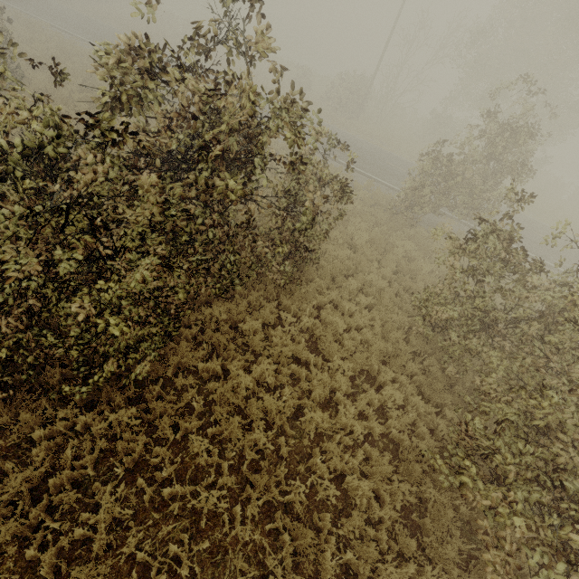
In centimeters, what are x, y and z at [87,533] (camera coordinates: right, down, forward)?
(-272, 328, 389)

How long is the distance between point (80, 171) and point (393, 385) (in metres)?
7.02

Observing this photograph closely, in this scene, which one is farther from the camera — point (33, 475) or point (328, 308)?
point (328, 308)

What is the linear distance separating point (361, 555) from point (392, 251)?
969cm

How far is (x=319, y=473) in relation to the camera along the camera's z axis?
5102 millimetres

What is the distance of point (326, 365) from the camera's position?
6.86 metres

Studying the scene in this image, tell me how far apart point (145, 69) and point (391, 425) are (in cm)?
756

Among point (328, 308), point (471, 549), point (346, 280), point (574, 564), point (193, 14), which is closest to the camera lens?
point (574, 564)

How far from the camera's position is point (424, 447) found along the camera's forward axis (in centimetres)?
567

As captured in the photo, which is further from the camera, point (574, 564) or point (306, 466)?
point (306, 466)

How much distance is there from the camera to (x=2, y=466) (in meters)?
4.12

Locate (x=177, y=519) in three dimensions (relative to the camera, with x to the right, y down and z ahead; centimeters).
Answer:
(-168, 347, 436)

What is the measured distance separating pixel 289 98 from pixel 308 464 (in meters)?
6.06

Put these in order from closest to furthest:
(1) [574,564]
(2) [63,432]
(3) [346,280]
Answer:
1. (1) [574,564]
2. (2) [63,432]
3. (3) [346,280]

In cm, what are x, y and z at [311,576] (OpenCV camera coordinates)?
(33, 428, 432)

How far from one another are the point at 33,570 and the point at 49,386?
2562 millimetres

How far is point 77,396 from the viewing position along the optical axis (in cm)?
435

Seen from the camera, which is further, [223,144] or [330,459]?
[330,459]

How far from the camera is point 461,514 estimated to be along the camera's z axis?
17.8ft

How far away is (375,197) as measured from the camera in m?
14.7

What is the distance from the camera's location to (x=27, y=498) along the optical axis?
392 centimetres
